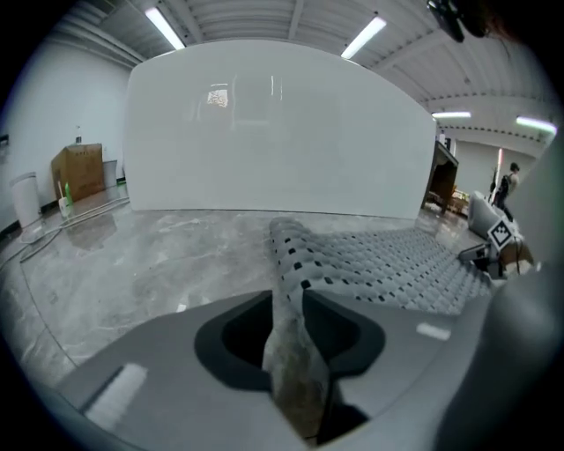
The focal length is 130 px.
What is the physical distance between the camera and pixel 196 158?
314 millimetres

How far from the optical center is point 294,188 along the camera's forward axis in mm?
397

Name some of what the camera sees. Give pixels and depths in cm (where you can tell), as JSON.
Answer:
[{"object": "mat", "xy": [287, 265]}, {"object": "white curved wall", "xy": [272, 131], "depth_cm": 31.9}]

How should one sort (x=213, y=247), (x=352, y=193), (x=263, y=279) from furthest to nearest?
1. (x=352, y=193)
2. (x=213, y=247)
3. (x=263, y=279)

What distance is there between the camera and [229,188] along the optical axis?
0.366 metres

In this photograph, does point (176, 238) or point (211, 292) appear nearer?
point (211, 292)

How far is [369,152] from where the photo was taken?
376 mm

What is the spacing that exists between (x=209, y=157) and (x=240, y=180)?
0.362 ft

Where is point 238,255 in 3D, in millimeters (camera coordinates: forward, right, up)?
(203, -76, -49)

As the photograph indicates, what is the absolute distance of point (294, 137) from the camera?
0.334 m

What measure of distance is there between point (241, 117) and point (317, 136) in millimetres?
219

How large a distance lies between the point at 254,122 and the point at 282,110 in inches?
3.30

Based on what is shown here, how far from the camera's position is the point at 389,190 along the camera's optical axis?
0.447 metres

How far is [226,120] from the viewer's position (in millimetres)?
286

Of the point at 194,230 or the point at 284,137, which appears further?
the point at 284,137

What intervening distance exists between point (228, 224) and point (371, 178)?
0.483 metres

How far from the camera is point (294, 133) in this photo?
0.328 m

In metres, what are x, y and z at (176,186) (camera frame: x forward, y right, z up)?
(0.334, -0.335, 0.117)
